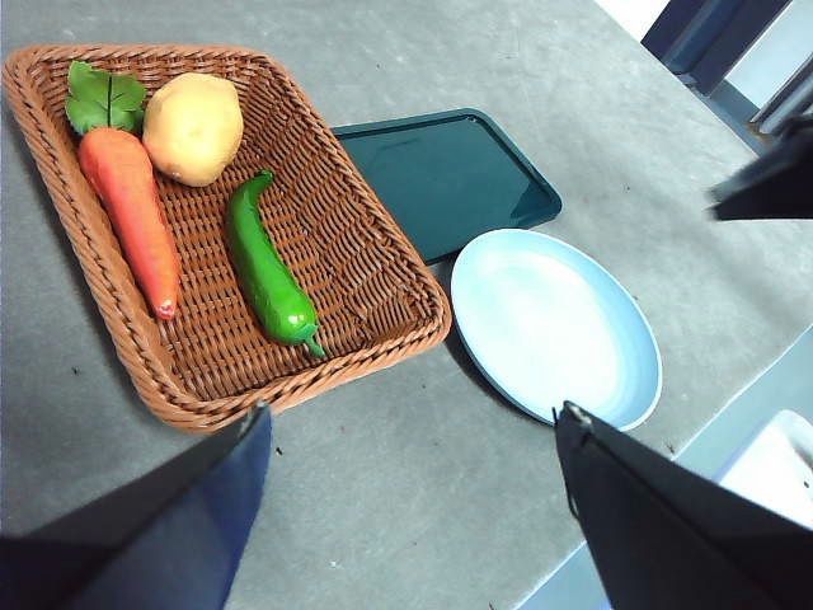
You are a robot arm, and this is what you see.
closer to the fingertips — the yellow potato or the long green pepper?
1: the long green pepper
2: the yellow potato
1

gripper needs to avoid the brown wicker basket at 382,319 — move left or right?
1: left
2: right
2

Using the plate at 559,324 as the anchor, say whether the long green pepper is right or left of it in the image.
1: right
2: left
2

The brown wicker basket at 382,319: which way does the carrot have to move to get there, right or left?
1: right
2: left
1

